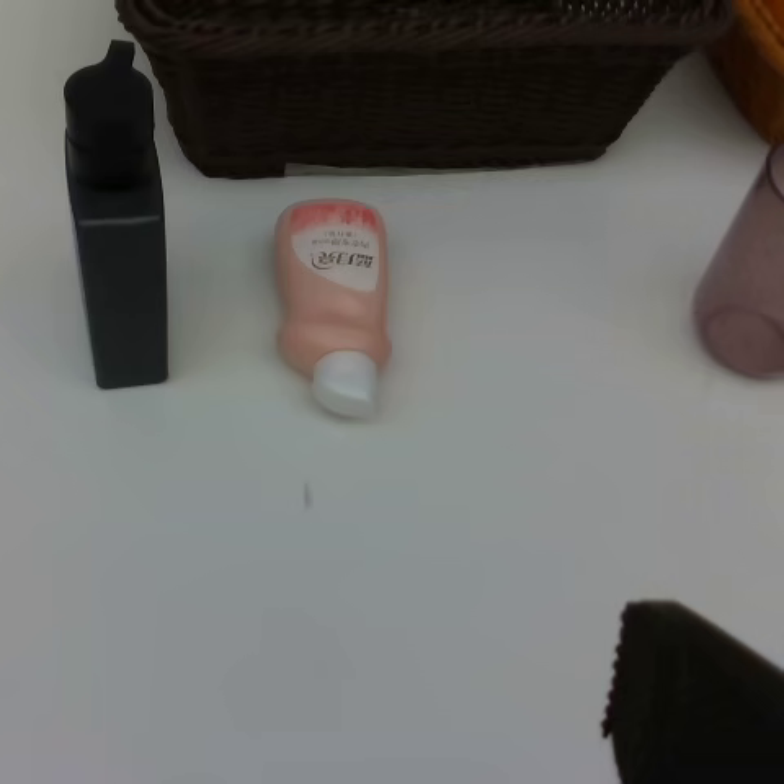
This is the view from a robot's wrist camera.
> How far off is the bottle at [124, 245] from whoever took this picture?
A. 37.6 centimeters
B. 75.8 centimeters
A
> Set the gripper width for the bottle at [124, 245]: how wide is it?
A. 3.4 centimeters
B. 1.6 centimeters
A
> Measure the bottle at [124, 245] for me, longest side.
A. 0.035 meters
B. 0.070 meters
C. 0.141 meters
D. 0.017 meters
C
